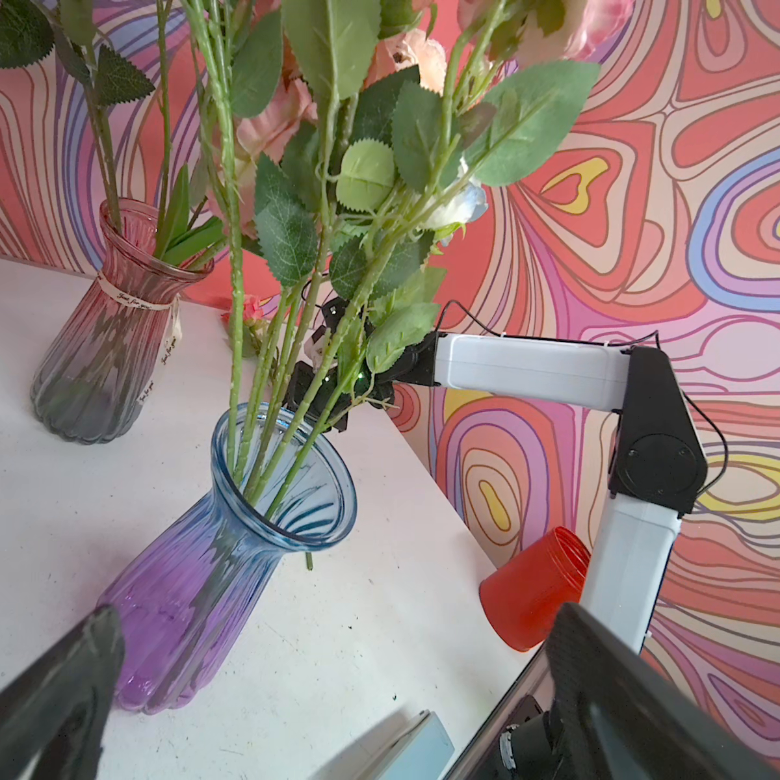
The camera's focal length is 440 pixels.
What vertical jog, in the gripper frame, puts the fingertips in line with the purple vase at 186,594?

Down 14.9 centimetres

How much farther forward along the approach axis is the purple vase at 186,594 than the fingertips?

13.2 centimetres

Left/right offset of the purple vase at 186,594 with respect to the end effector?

Left 9.3 centimetres

